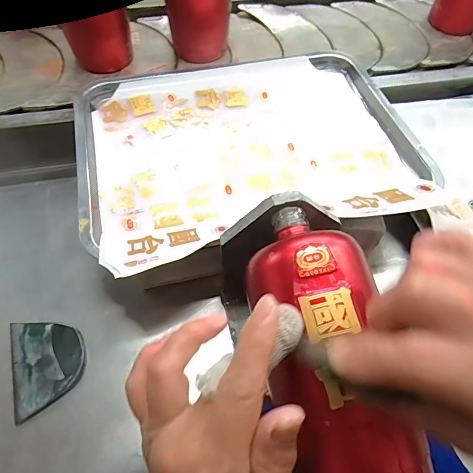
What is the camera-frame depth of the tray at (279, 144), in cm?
40.8
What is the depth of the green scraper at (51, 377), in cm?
32.9
